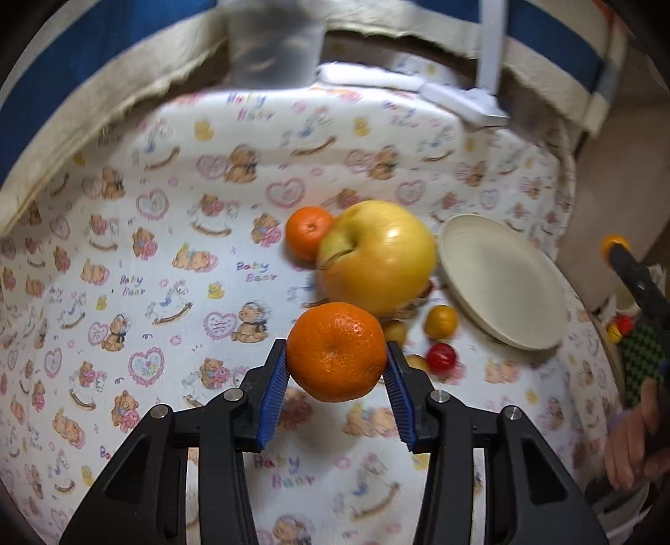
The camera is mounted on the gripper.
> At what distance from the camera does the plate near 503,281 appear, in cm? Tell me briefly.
26 centimetres.
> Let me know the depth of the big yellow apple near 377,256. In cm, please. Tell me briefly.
About 16 centimetres.
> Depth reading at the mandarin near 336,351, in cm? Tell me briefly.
Maybe 10 centimetres.
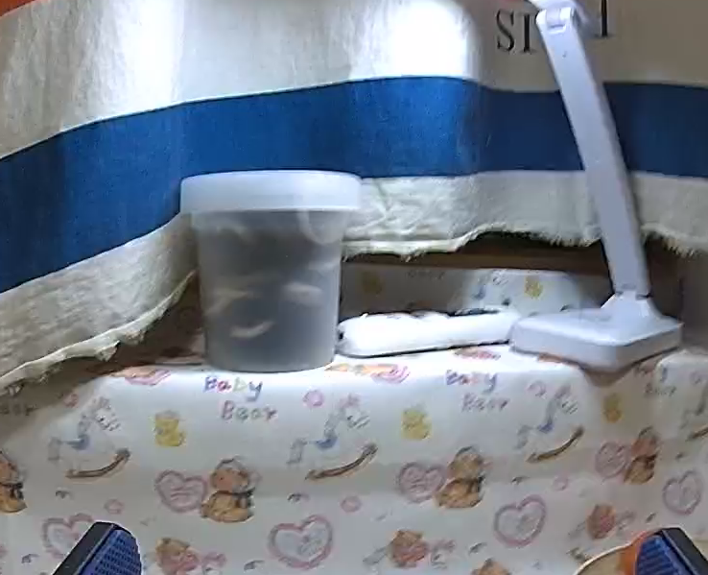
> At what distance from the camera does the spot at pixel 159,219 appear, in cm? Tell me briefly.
31 centimetres.
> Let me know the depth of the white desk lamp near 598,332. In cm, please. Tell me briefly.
About 34 centimetres.
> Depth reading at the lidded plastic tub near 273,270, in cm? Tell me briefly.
Maybe 31 centimetres.
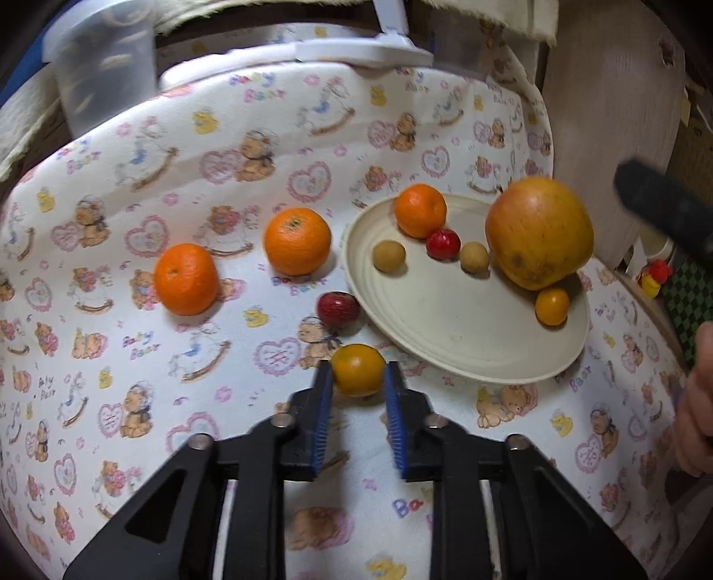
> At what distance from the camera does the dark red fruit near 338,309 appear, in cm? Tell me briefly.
16 centimetres.
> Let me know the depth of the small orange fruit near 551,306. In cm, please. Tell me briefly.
About 15 centimetres.
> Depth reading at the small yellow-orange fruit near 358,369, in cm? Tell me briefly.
Maybe 11 centimetres.
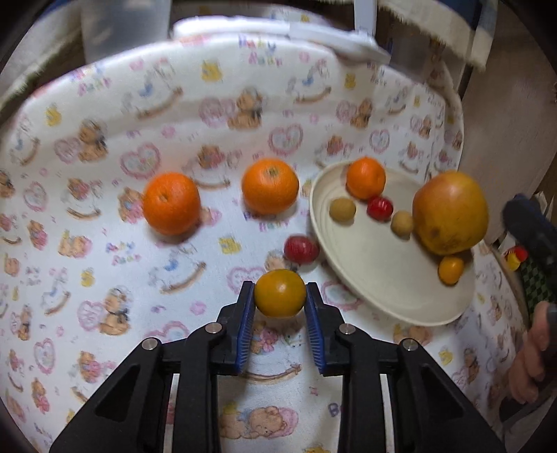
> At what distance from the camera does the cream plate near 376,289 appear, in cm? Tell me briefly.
15 centimetres.
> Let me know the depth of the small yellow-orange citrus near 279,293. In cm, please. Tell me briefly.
About 10 centimetres.
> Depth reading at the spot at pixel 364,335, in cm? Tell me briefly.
Maybe 7 centimetres.
